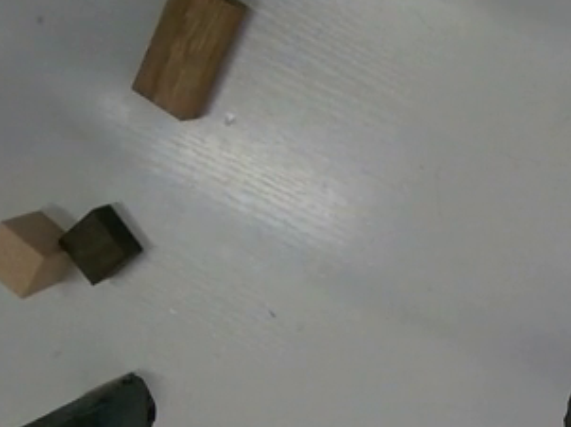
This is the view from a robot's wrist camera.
Check this for me: is the dark brown cube at x=99, y=242 wider than 0.05m?
A) Yes
B) No
B
Where the dark brown cube at x=99, y=242 currently is, that's where the light tan cube at x=23, y=256 should go; what's the move in the camera's left/right, up/down and forward/back directions?
A) 0.037m right; 0.007m up; 0.004m forward
B) 0.037m left; 0.007m up; 0.004m forward
A
